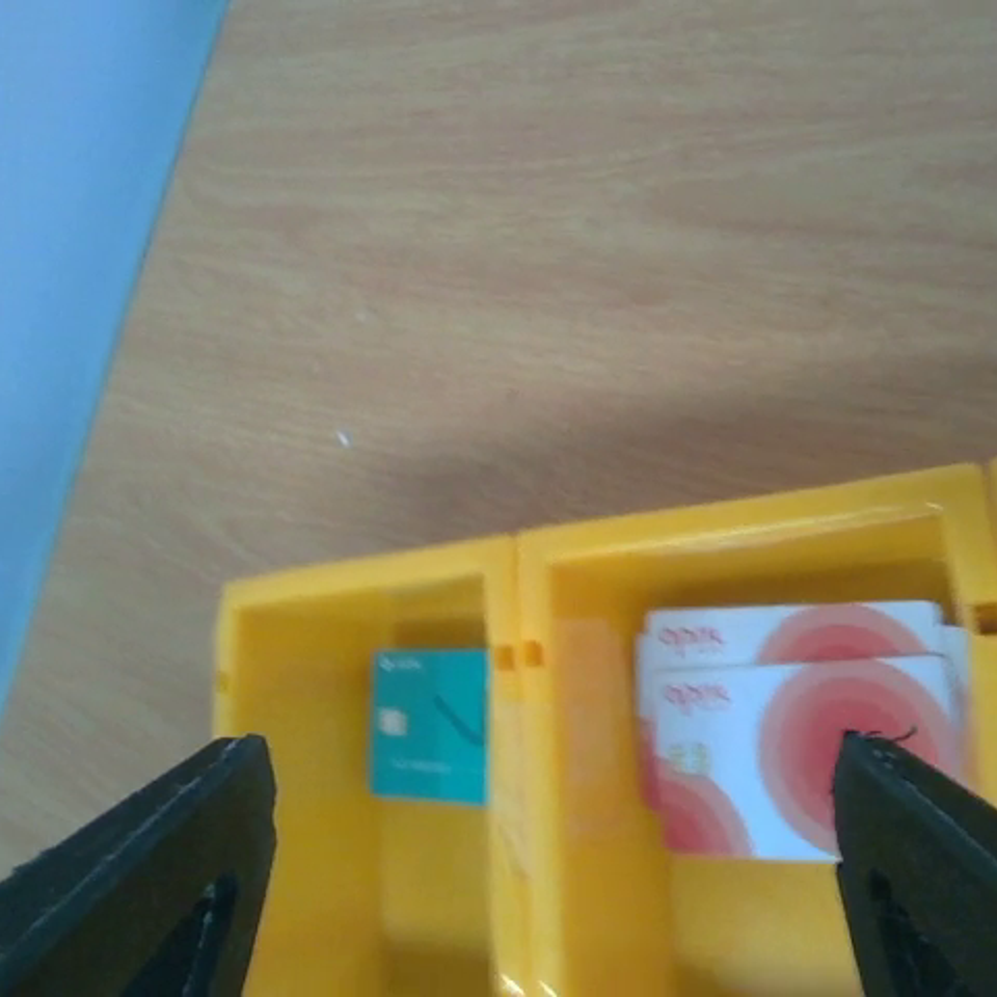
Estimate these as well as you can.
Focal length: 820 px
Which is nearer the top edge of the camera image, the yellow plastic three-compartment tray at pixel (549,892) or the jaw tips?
the jaw tips
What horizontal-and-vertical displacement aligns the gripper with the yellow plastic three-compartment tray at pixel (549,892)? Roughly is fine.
left by 1 mm, down by 108 mm
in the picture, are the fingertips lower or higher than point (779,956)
higher
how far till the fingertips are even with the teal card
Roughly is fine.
approximately 168 mm
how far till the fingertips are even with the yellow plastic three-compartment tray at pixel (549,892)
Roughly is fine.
approximately 69 mm
